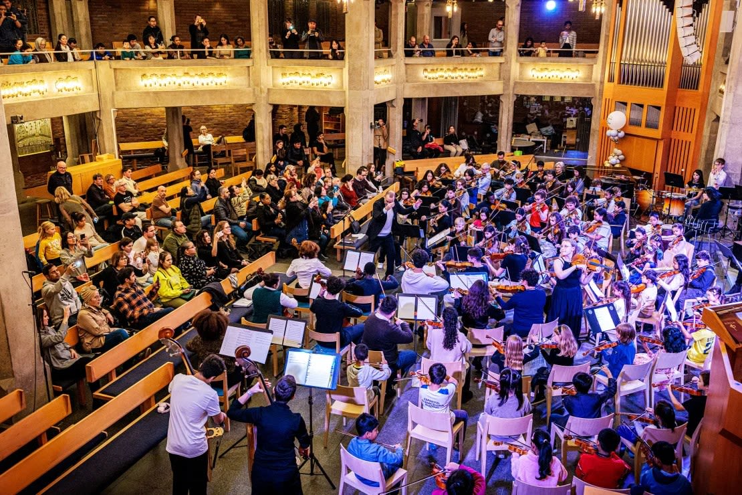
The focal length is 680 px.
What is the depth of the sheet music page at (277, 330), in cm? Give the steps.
Edge pixels: (278, 316), (273, 344)
Actual size ≈ 29.6 cm
Size in the image = sqrt((278 - 273)^2 + (344 - 316)^2) = 28 px
Distance = focal length * actual size / size in the image = 680 * 29.6 / 28 = 718.9 cm
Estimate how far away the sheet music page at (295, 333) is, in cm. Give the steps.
Edge pixels: (296, 319), (292, 347)
Actual size ≈ 29.1 cm
Size in the image = sqrt((296 - 292)^2 + (347 - 319)^2) = 28 px
Distance = focal length * actual size / size in the image = 680 * 29.1 / 28 = 706.7 cm
